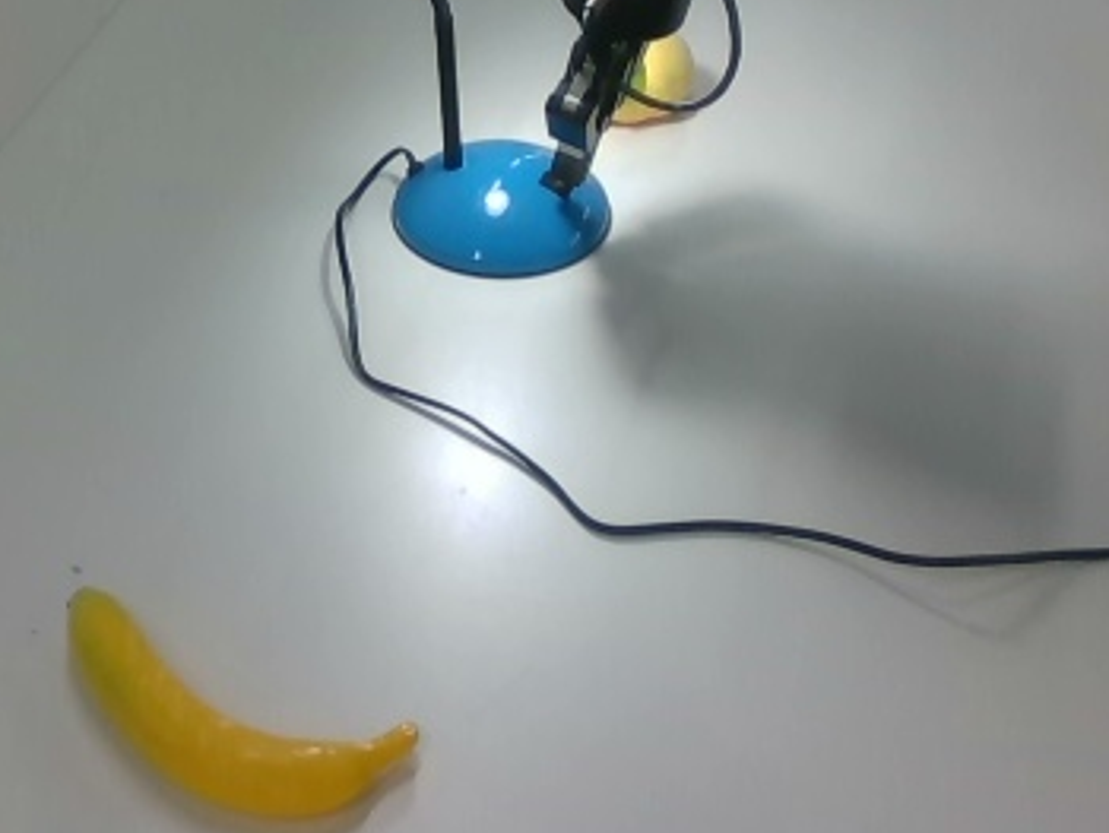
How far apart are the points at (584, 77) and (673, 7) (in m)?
0.06
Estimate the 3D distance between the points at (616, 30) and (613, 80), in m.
0.05
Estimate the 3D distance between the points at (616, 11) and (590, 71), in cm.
4.1
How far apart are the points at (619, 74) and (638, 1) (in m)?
0.06
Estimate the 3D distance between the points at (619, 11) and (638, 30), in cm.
1.6
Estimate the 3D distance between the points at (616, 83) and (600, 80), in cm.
2.5
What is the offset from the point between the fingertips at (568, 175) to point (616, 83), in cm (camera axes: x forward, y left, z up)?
-7.5, -1.9, 5.0
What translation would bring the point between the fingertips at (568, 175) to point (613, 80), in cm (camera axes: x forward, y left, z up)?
-7.5, -1.7, 5.2
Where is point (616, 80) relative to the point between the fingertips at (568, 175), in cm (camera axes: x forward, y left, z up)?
-7.6, -1.8, 5.2
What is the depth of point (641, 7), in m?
1.07
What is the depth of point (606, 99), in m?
1.14
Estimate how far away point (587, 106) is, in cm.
109.4
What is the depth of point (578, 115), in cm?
109.2
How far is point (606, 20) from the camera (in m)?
1.08
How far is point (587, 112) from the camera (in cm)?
109.0
